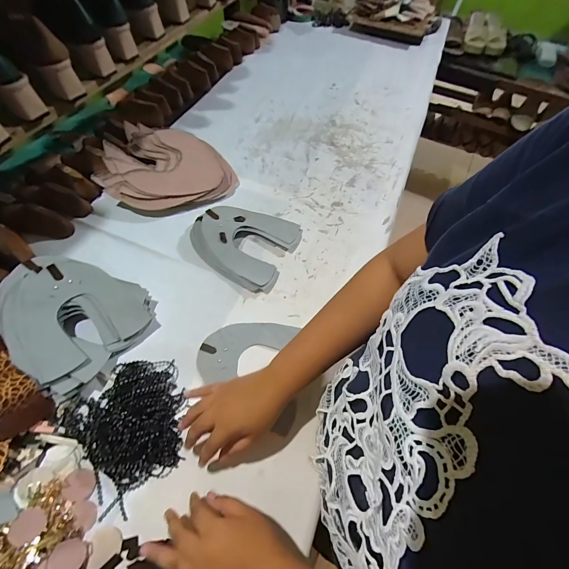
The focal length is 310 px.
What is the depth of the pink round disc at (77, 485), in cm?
37.6
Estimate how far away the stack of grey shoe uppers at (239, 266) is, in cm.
56.5
